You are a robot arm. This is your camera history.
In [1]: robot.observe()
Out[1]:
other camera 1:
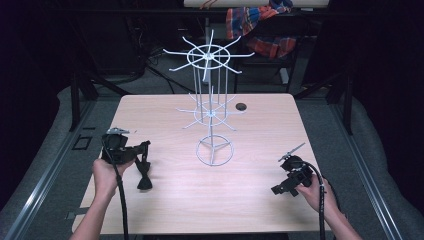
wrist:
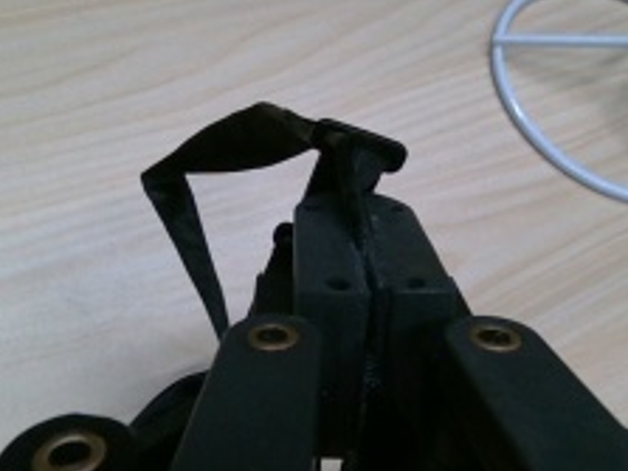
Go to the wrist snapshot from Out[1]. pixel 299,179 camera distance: 255 millimetres
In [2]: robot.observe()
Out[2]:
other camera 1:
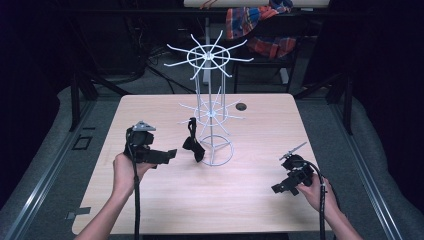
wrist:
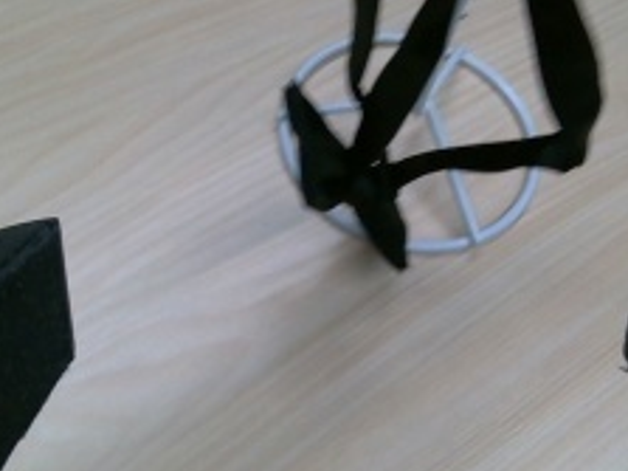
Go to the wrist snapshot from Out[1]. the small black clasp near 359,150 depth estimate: 119 millimetres
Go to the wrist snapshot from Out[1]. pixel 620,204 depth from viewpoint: 278 millimetres
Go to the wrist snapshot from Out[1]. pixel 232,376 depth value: 70 millimetres
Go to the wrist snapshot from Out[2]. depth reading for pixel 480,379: 267 millimetres
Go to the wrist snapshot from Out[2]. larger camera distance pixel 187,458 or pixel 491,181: pixel 491,181
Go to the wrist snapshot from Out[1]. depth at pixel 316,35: 289 millimetres
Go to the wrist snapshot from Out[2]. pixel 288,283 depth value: 278 millimetres
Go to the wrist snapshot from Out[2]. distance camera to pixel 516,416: 261 millimetres
